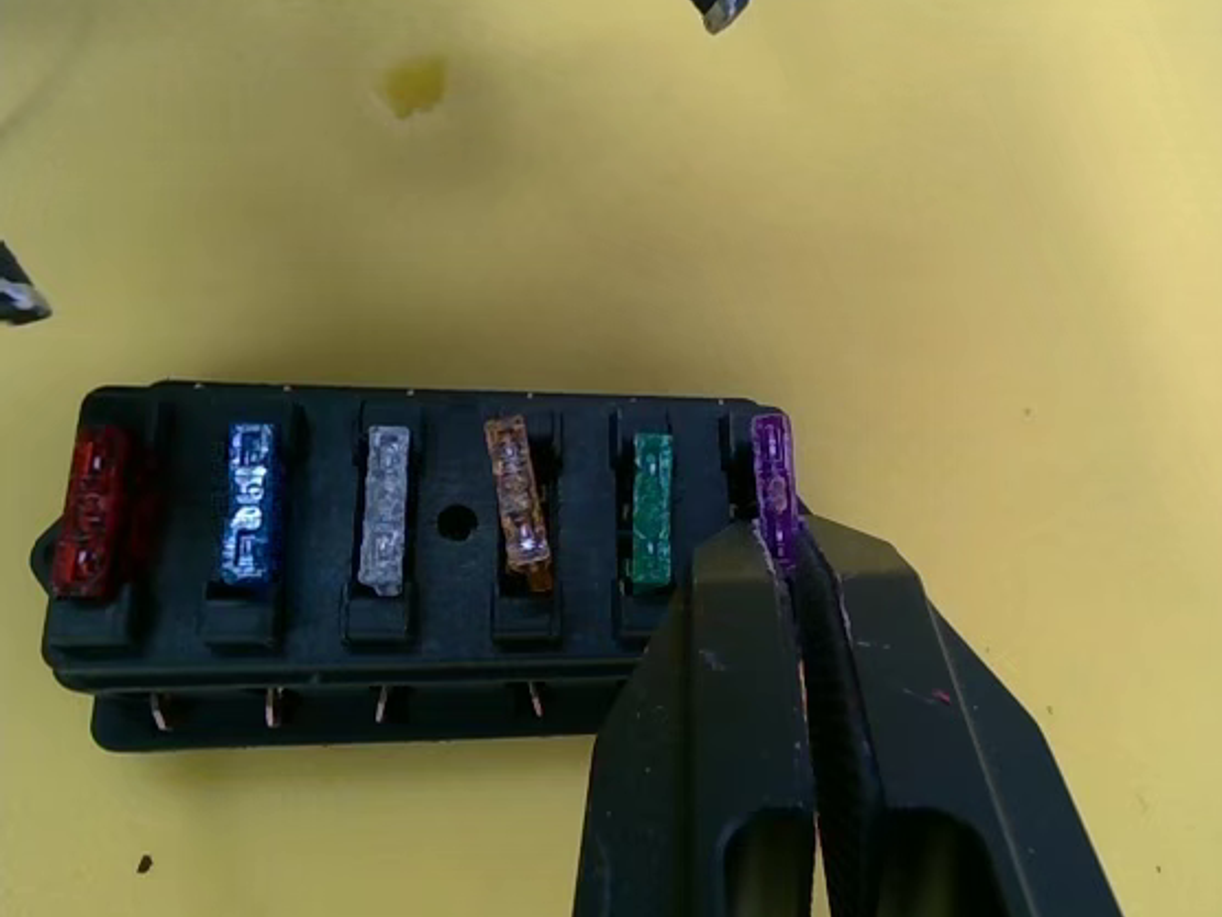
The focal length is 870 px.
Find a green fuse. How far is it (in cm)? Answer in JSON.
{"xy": [651, 570], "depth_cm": 10.7}
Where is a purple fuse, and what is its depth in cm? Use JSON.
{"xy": [779, 515], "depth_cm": 10.3}
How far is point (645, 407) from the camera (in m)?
0.12
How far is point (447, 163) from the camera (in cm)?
14.5
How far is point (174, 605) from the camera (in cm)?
10.0
